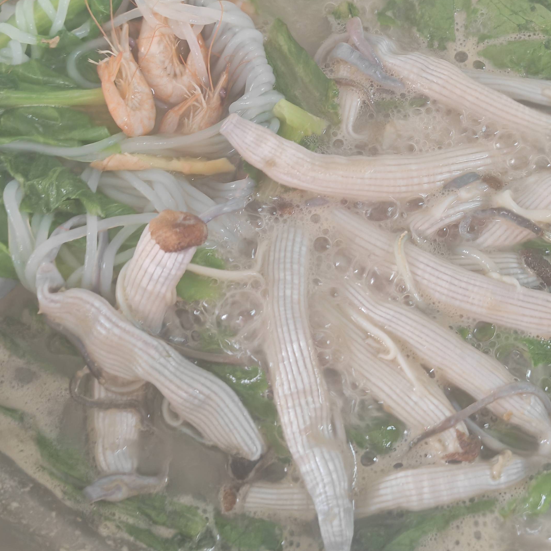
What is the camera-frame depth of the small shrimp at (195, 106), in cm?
30.8
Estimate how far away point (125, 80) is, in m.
0.299
